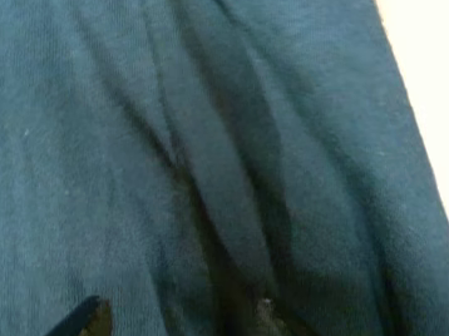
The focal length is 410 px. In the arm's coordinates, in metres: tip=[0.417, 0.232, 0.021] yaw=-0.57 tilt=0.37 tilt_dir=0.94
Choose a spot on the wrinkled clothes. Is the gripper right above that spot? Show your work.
Wrinkled clothes: pixel (10, 134)
Where the gripper would land: (179, 281)
Error right in the picture ≈ -0.051 m
Error up in the picture ≈ 0.043 m
Picture right, in the arm's axes = (cos(yaw), sin(yaw)) = (cos(-0.57), sin(-0.57)) = (0.842, -0.540)
Picture up, in the arm's axes = (-sin(yaw), cos(yaw)) = (0.540, 0.842)
Move = error right · picture right + error up · picture up = -0.051 · (0.842, -0.540) + 0.043 · (0.540, 0.842) = (-0.020, 0.064) m
Goal = tip + move = (0.417, 0.232) + (-0.020, 0.064) = (0.397, 0.296) m
Length of the move = √((-0.020)² + 0.064²) = 0.067 m
Lined up (within 0.02 m)? 0.067 ≥ 0.02, so no
